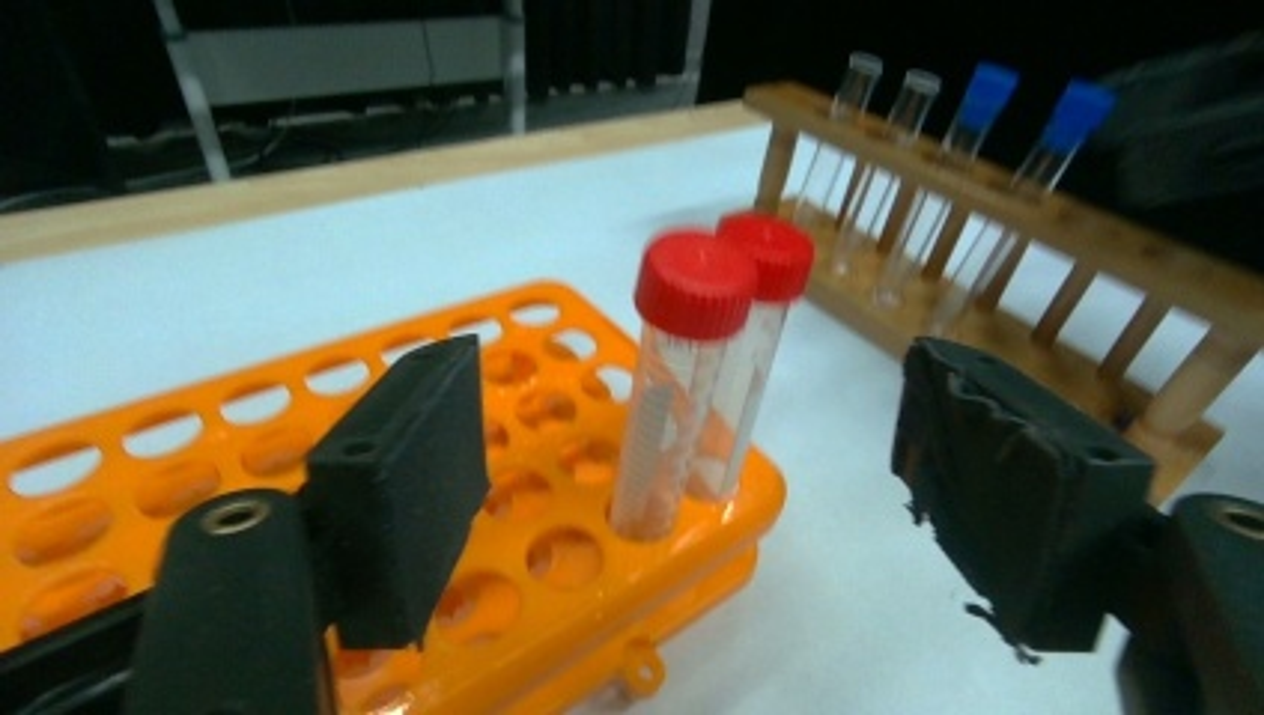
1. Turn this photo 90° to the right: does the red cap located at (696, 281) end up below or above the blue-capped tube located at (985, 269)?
Above
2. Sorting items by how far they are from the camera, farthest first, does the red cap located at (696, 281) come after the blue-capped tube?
Yes
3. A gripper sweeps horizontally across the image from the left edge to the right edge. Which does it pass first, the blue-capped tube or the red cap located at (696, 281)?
The red cap
